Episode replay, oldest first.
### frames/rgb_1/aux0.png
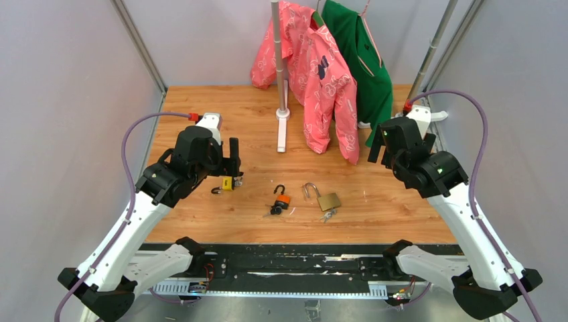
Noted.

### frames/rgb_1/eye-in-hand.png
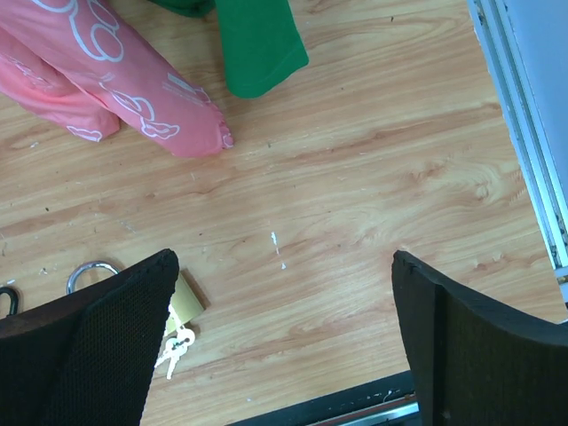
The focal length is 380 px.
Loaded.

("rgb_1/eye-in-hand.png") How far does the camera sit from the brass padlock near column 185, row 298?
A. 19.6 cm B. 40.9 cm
B
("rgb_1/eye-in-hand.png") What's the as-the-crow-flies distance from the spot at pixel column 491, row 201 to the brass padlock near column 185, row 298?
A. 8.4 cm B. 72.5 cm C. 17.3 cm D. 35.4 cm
D
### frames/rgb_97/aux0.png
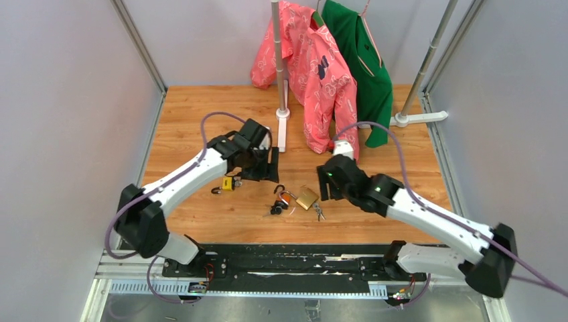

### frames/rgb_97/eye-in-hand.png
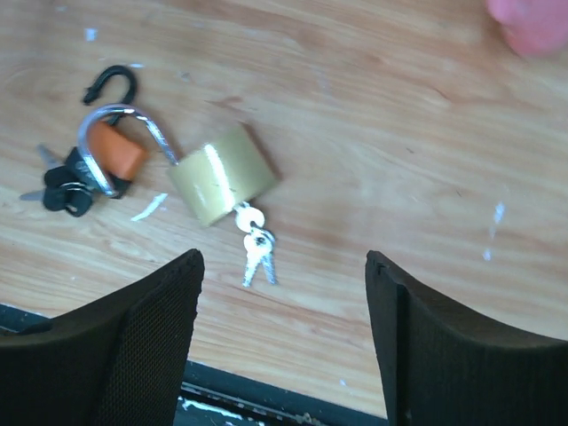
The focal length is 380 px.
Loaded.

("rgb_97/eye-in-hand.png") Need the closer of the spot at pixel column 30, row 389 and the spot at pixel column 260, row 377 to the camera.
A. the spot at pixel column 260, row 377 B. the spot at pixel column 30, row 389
B
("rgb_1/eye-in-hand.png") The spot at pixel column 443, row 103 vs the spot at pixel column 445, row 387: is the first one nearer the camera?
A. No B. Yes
A
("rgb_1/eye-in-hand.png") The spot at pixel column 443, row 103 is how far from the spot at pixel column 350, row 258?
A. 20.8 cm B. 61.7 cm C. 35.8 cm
A
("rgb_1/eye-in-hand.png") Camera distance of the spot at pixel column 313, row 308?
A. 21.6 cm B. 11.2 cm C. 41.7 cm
C
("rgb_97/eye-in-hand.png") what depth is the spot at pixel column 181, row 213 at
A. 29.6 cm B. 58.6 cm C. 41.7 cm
A
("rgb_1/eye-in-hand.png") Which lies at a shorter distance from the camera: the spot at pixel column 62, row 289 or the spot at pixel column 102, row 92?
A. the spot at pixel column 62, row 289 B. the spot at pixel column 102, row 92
B
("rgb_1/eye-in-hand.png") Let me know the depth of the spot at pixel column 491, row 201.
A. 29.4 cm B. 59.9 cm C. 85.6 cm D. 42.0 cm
D
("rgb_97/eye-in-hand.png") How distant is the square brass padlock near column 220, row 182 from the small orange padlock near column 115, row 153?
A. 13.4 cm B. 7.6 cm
B
